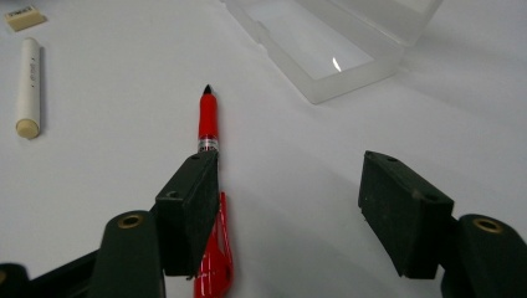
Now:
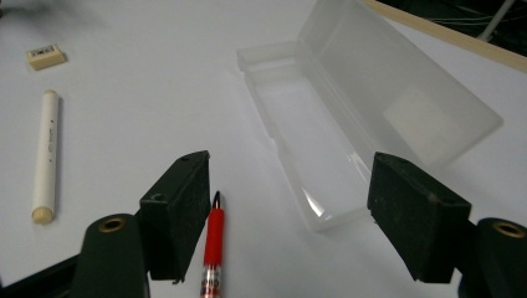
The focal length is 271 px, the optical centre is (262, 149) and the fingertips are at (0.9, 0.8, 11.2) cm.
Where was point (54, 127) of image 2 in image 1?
[35, 63]
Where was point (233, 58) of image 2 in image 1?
out of view
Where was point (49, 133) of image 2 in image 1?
[30, 67]
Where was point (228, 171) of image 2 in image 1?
[217, 73]
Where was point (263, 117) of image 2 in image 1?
[248, 28]
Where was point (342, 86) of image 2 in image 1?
out of view
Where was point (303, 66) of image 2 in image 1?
out of view
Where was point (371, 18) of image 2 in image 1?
out of view
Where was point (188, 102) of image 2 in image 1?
[170, 32]
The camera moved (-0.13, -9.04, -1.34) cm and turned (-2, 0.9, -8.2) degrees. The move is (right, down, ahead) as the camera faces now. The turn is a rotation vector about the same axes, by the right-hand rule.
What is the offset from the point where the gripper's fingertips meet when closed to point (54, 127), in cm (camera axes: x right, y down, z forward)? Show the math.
In image 1: (35, 63)
Lens distortion: small
With the camera's turn undone = (35, 63) rotated by (2, -0.9, 8.2) degrees = (40, 18)
Parallax in y = 18 - 127 = -109 px
Pixels from centre = 18 - 149 = -131 px
Depth = (focal length · move down - pixels from centre · move ahead) / parallax = (271 · (-9.04) - (-131) · (-1.34)) / (-109) = (-2449.84 - 175.54) / (-109) = -2625.38 / (-109) = 24.1 cm
Right of the camera ≈ -18.8 cm
Down from the camera ≈ -2.0 cm
Offset = (right, down, depth) - fingertips = (-18.8, -2.0, 24.1) - (0.9, 0.8, 11.2) = (-19.7, -2.8, 12.9) cm
Would closing now pinch that exact spot? no
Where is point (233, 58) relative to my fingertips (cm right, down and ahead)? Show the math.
In image 1: out of view, so can't triangulate
Depth by eye ≈ 31.9 cm
Right of the camera = (x - centre x) · depth / focal length = (233 - 262) · 31.9 / 271 = -3.4 cm
Down from the camera = (y - centre y) · depth / focal length = (58 - 149) · 31.9 / 271 = -10.7 cm
Offset = (right, down, depth) - fingertips = (-3.4, -10.7, 31.9) - (0.9, 0.8, 11.2) = (-4.3, -11.5, 20.7) cm
Would closing now pinch that exact spot? no
